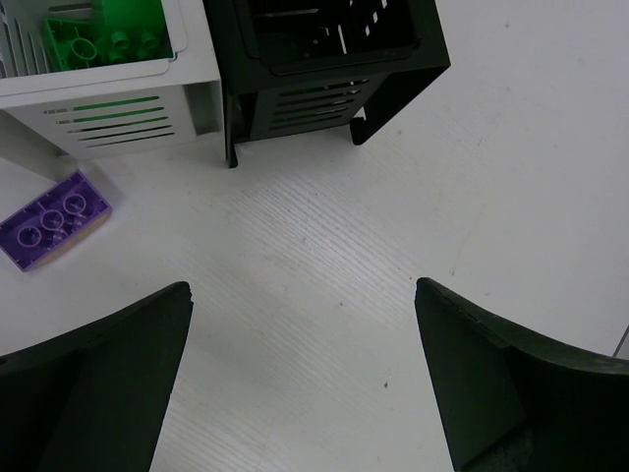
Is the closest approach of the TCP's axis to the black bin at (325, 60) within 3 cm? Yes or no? no
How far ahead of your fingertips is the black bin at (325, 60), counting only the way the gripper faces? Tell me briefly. About 8.9 cm.
